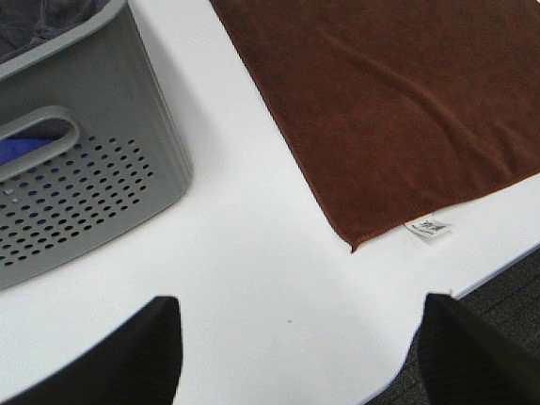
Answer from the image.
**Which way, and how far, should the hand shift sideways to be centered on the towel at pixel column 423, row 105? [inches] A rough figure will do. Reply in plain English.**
5 in to the right, approximately.

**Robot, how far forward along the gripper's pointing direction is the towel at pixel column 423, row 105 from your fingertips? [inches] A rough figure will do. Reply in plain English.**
Around 14 in to go.

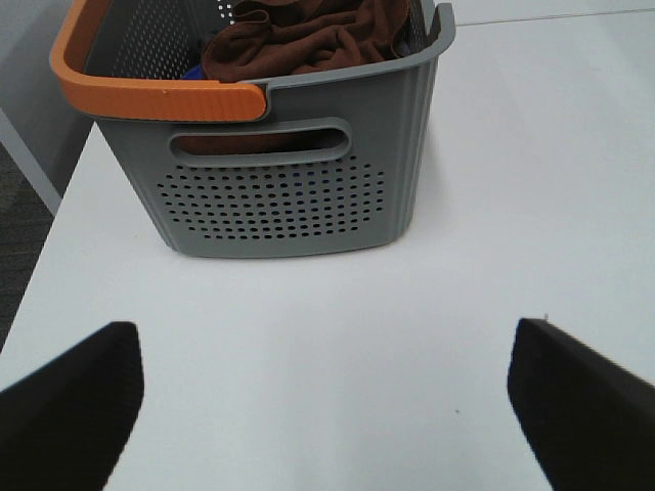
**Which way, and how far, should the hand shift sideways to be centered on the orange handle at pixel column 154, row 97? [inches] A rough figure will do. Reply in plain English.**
4 in to the left, approximately.

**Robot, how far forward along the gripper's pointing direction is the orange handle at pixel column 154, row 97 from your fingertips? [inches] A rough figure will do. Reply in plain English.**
Around 8 in to go.

